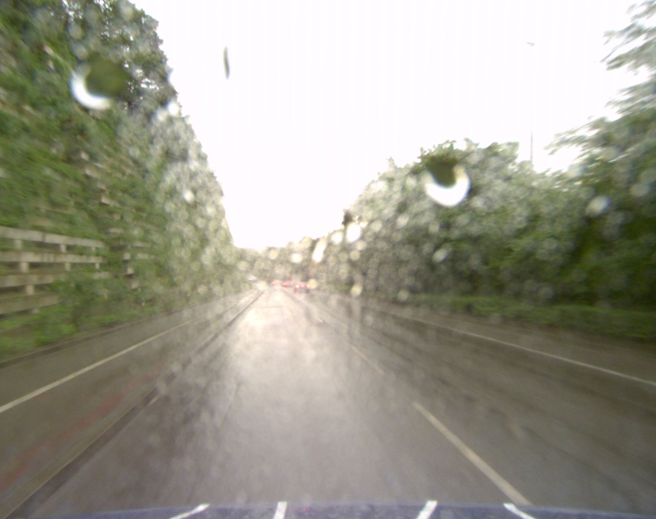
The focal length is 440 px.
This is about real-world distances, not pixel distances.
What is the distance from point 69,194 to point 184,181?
112 feet

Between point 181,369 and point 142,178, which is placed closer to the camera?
point 181,369

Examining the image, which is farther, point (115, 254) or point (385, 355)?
point (115, 254)

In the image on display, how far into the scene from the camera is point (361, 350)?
388 inches

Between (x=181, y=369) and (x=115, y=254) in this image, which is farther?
(x=115, y=254)

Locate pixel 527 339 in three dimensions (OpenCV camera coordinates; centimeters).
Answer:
(458, 190, 1082)

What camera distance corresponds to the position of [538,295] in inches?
543

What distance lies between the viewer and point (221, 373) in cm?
769

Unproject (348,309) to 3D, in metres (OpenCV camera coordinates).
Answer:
(0.88, 2.48, 21.86)

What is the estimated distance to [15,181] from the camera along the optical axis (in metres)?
11.4

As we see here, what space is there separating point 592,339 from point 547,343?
0.82 meters

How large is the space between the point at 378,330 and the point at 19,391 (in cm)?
961

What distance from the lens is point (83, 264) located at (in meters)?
14.1

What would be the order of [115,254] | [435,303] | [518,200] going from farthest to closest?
1. [435,303]
2. [115,254]
3. [518,200]

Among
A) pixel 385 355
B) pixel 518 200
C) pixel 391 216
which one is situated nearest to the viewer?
pixel 385 355

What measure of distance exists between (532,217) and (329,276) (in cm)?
4641

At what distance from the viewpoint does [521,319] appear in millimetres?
12539

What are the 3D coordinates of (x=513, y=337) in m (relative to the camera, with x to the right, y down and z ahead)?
(4.45, 1.94, 11.29)

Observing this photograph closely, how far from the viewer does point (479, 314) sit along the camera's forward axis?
14332mm

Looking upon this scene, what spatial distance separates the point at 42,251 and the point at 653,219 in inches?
631

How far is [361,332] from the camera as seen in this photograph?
1296 cm

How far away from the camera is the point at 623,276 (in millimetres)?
10115

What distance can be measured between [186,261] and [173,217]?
146 inches
